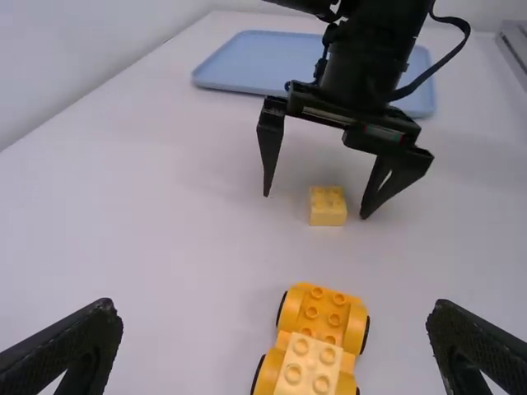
Tell me how far the end effector's fingertips are from the small yellow block at 327,206. In cm, please. Reply in plain English. Answer: The small yellow block at 327,206 lies roughly 21.3 centimeters from the fingertips.
Is the paler yellow block at 308,366 right of the gripper or left of it? Reply in plain English. Answer: The paler yellow block at 308,366 lies to the gripper's right.
Which way is the car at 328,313 from the gripper, left or right? Reply in plain English. Answer: In the photo, the car is found to the right of the gripper.
